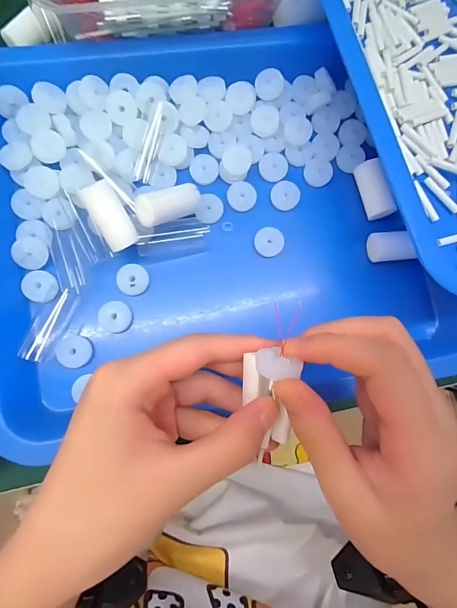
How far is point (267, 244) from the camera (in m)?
0.244
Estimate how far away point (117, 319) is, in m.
0.226
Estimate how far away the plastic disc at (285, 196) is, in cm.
25.2
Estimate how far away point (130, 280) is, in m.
0.231
